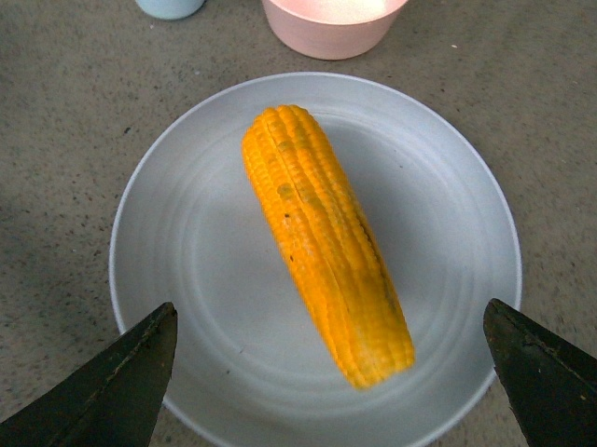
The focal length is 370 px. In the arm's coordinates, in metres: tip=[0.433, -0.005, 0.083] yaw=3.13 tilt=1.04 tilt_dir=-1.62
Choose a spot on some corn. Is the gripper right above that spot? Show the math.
Corn: at (321, 238)
Where the gripper would land: (298, 372)
Offset right in the picture ≈ 0.006 m
Offset up in the picture ≈ 0.054 m
Picture right, in the arm's axes = (cos(yaw), sin(yaw)) = (cos(3.13), sin(3.13)) = (-1.000, 0.012)
Picture up, in the arm's axes = (-sin(yaw), cos(yaw)) = (-0.012, -1.000)
Move = offset right * picture right + offset up * picture up = 0.006 * (-1.000, 0.012) + 0.054 * (-0.012, -1.000) = (-0.007, -0.054) m
Target = tip + move = (0.433, -0.005) + (-0.007, -0.054) = (0.426, -0.059) m
Distance to move = sqrt((-0.007)^2 + (-0.054)^2) = 0.054 m
Lined up (within 0.02 m)? 0.054 >= 0.02, so no
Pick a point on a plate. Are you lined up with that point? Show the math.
Plate: at (196, 262)
Where the gripper would land: (298, 372)
Offset right in the picture ≈ -0.061 m
Offset up in the picture ≈ 0.058 m
Picture right, in the arm's axes = (cos(yaw), sin(yaw)) = (cos(3.13), sin(3.13)) = (-1.000, 0.012)
Picture up, in the arm's axes = (-sin(yaw), cos(yaw)) = (-0.012, -1.000)
Move = offset right * picture right + offset up * picture up = -0.061 * (-1.000, 0.012) + 0.058 * (-0.012, -1.000) = (0.060, -0.059) m
Target = tip + move = (0.433, -0.005) + (0.060, -0.059) = (0.493, -0.064) m
Distance to move = sqrt(0.060^2 + (-0.059)^2) = 0.084 m
Lined up (within 0.02 m)? 0.084 >= 0.02, so no
